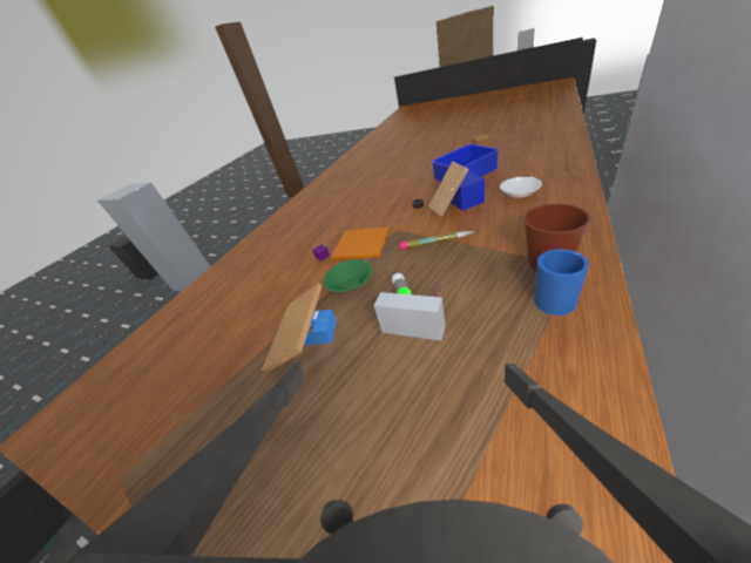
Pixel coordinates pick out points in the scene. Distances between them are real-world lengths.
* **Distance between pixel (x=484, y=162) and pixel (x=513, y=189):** 12.4 cm
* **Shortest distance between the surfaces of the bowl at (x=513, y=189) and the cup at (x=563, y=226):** 17.6 cm
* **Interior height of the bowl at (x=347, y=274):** 2.0 cm
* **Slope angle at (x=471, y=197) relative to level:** 90°
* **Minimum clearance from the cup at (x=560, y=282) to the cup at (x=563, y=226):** 2.1 cm
